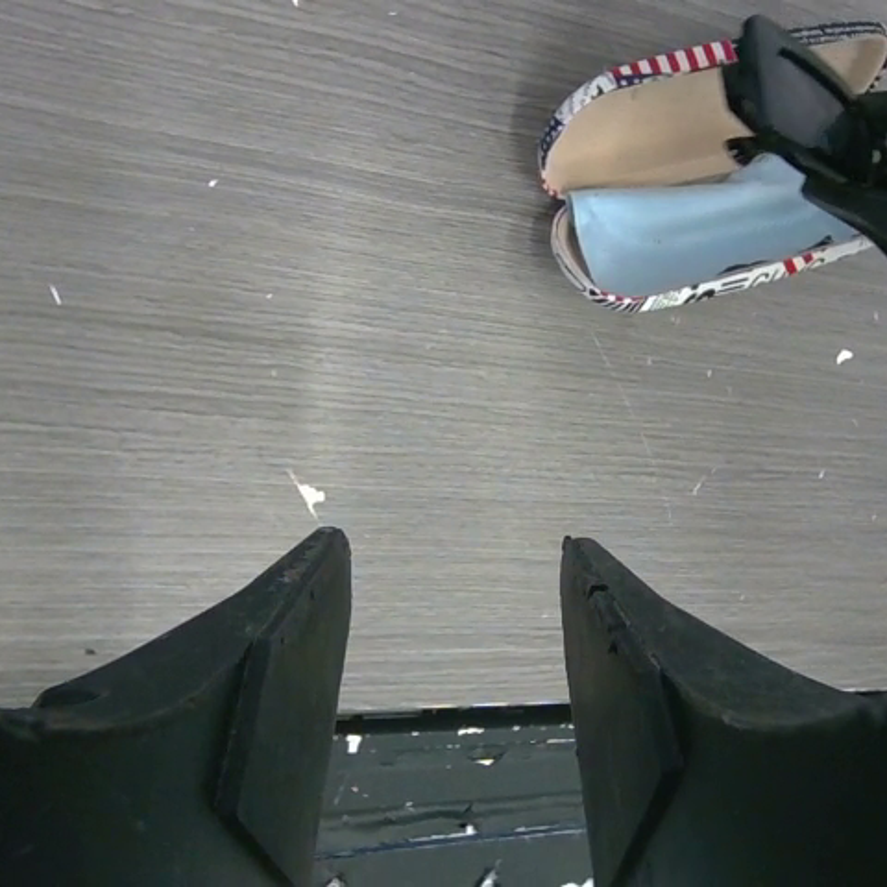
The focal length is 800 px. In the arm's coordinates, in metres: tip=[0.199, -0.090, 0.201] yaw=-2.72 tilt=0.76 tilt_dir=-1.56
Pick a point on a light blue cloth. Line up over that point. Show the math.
Light blue cloth: pixel (664, 235)
Spot straight below the gripper: (294, 411)
Gap right in the image ≈ 0.153 m
Gap up in the image ≈ 0.070 m
Image right, in the arm's axes = (cos(yaw), sin(yaw)) = (cos(-2.72), sin(-2.72)) = (-0.912, -0.409)
Image up, in the arm's axes = (-sin(yaw), cos(yaw)) = (0.409, -0.912)
Move = gap right × image right + gap up × image up = 0.153 × (-0.912, -0.409) + 0.070 × (0.409, -0.912) = (-0.111, -0.126) m
Goal = tip + move = (0.199, -0.090) + (-0.111, -0.126) = (0.088, -0.216) m
Distance to move = √((-0.111)² + (-0.126)²) = 0.168 m
Lined up before the move (within 0.02 m)? 0.168 ≥ 0.02, so no
